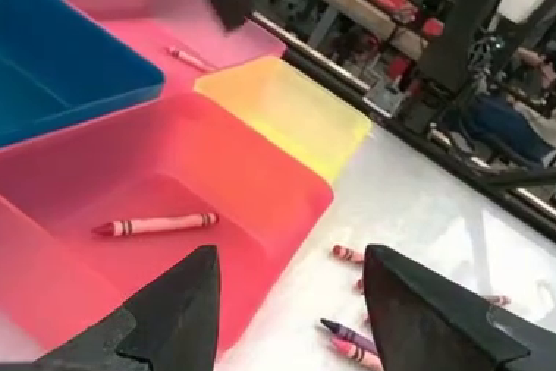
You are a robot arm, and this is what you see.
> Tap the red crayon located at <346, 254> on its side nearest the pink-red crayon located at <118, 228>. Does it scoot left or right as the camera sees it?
Right.
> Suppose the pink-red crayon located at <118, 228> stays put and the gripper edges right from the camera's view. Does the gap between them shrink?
No.
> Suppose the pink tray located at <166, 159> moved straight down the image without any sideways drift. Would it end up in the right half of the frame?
No.
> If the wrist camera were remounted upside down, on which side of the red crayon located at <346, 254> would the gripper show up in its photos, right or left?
Right.
